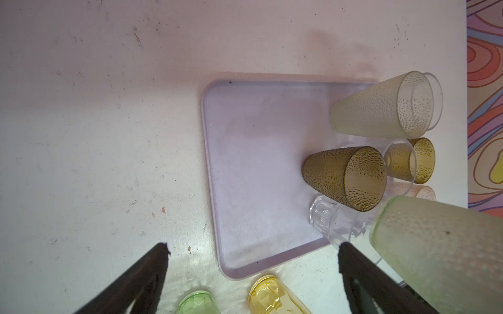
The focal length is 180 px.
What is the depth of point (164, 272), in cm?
9.5
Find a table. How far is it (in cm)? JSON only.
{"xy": [95, 108], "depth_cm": 19.6}
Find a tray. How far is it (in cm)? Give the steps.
Location: (245, 163)
Endpoints: (291, 75), (310, 252)
Size in pixels = sqrt((310 - 291)**2 + (252 - 75)**2) = 178 px
True size ~ 28.2 cm
Distance = focal length * true size / size in pixels = 180 * 28.2 / 178 = 28.5 cm
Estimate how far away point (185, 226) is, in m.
0.236
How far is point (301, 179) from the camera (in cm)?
29.7
